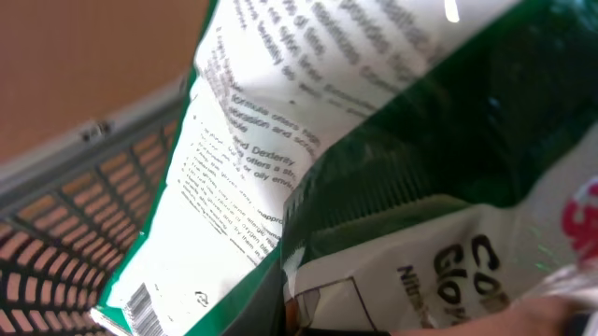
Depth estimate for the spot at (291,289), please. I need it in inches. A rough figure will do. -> 3 inches
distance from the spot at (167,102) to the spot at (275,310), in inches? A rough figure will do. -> 13 inches
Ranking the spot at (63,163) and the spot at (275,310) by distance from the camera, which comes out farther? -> The spot at (63,163)
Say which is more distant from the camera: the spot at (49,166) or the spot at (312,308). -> The spot at (49,166)
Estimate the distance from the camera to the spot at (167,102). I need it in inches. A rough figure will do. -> 13 inches
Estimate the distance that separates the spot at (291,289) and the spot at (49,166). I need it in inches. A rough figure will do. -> 12 inches
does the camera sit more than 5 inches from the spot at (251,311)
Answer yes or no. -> No
